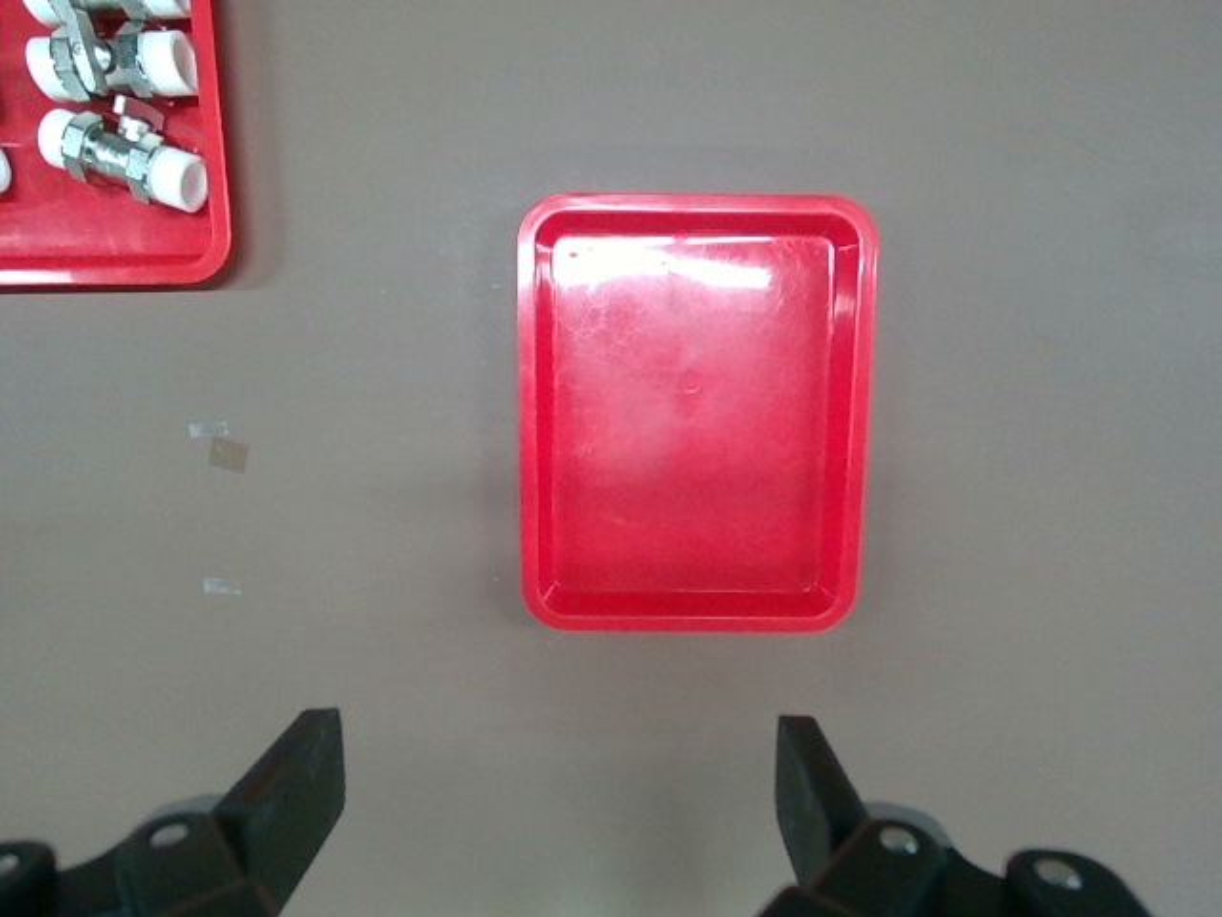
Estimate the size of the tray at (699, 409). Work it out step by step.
Real size ≈ 33.1 cm
Edges: (693, 632), (698, 196)
Size in the image = sqrt((698 - 693)^2 + (632 - 196)^2) = 436 px
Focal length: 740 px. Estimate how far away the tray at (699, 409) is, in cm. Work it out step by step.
Distance from the camera = focal length * real size / size in the image = 740 * 33.1 / 436 = 56.2 cm
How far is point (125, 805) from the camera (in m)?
0.649
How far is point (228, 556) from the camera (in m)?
0.612
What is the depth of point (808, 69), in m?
0.546
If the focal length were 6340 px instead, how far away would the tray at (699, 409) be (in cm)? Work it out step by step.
Distance from the camera = focal length * real size / size in the image = 6340 * 33.1 / 436 = 481.3 cm
